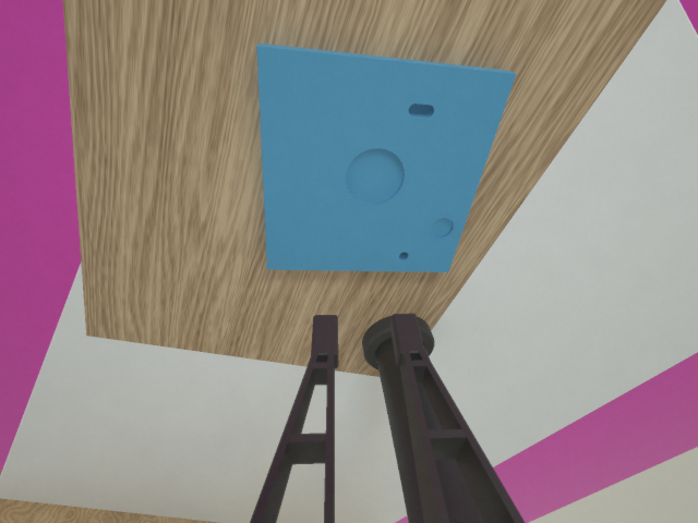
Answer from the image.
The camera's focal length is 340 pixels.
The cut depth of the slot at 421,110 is 0.7 cm.
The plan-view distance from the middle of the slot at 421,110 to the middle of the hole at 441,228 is 11.2 cm.
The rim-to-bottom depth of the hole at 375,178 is 0.4 cm.
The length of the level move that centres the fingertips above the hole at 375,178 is 4.2 cm.
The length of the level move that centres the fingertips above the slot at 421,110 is 7.7 cm.
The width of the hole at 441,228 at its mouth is 2.2 cm.
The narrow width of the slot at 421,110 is 0.9 cm.
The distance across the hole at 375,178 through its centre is 5.1 cm.
